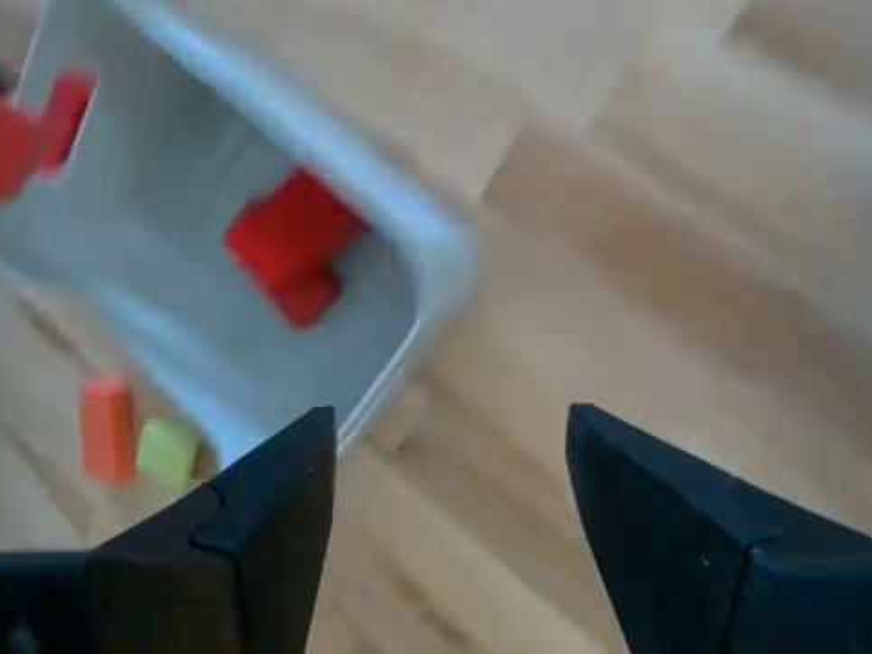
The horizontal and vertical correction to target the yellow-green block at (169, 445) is 14 cm to the left and 12 cm down.
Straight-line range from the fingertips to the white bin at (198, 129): 25 cm.
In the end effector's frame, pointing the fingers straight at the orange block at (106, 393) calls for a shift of 19 cm to the left and 10 cm down.
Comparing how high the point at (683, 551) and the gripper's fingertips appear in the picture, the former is lower.
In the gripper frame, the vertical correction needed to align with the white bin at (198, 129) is 5 cm up.
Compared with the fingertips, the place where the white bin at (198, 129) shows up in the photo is higher.
